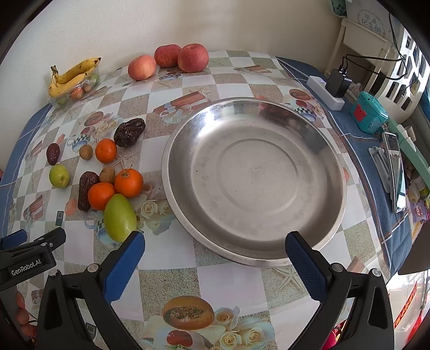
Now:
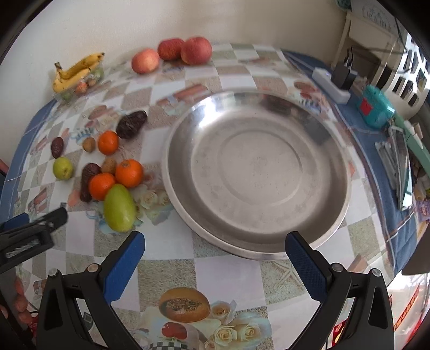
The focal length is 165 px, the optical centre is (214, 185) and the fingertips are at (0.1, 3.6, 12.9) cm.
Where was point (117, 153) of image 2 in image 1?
[115, 161]
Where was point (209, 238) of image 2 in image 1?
[211, 246]
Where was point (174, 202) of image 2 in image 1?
[175, 210]
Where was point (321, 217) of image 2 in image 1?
[318, 224]
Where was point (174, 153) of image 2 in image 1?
[174, 162]
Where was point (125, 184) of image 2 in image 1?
[125, 194]
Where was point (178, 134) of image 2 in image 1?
[177, 143]
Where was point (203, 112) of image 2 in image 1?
[202, 122]
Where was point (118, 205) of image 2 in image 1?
[118, 215]
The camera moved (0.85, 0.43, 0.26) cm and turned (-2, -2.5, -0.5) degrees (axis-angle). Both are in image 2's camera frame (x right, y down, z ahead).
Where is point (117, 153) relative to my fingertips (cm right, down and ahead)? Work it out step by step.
Same point in image 1: (115, 161)
Lens distortion: too large to triangulate
Depth by eye: about 21.9 cm
Right of the camera: about -14.9 cm
Down from the camera: about -4.9 cm
Offset = (right, down, depth) - fingertips = (-14.9, -4.9, 21.9) - (0.1, 3.6, 12.9) = (-15.0, -8.5, 9.0) cm
Is that point where the fingertips would close? no
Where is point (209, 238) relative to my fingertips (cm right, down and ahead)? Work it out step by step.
Same point in image 1: (211, 246)
Lens distortion: small
Without the rotation = (211, 246) rotated by (2, 2.5, 0.5) degrees = (218, 240)
Shift in x = 218 - 209 = 9 px, too small to triangulate
Depth by eye: about 13.7 cm
Right of the camera: about -0.4 cm
Down from the camera: about 4.6 cm
Offset = (right, down, depth) - fingertips = (-0.4, 4.6, 13.7) - (0.1, 3.6, 12.9) = (-0.5, 1.0, 0.8) cm
Is that point where the fingertips would close? maybe
